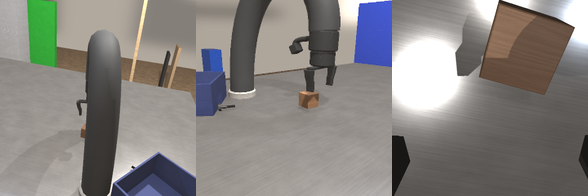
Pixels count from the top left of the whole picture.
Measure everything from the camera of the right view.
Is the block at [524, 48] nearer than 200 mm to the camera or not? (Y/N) Y.
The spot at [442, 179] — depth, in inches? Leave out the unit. 8.5
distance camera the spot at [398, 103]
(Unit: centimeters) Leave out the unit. 17.4
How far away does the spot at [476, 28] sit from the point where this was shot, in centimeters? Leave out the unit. 14.3
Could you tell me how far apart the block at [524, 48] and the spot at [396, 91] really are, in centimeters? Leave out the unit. 11.4
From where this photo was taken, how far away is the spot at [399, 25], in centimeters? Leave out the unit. 14.4
